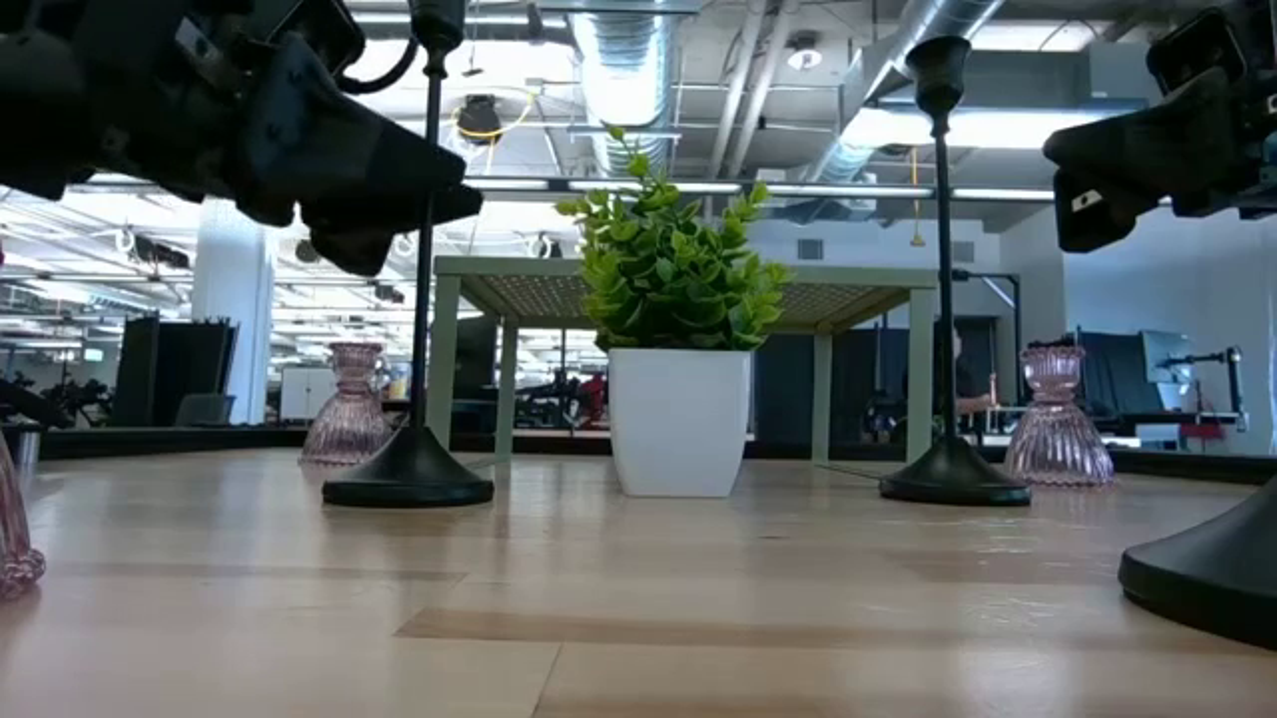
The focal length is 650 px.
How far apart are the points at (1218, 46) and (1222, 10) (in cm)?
1.8
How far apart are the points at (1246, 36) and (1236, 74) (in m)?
0.019
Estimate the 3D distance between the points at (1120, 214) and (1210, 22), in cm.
10.6
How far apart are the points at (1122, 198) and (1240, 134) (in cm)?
5.5
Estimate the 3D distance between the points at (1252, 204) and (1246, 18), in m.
0.098
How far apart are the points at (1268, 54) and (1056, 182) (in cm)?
12.1
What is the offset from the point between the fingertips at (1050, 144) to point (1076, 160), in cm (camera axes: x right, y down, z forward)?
1.2, 1.0, -0.3
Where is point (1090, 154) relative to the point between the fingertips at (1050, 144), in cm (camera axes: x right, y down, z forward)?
1.6, 0.8, -0.8
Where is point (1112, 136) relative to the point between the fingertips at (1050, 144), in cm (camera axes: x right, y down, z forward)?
2.7, -0.1, -1.0
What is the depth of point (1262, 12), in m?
0.337
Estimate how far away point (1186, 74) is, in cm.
37.6
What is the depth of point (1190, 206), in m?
0.373
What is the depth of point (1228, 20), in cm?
34.6
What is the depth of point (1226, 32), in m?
0.350
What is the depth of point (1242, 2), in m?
0.348
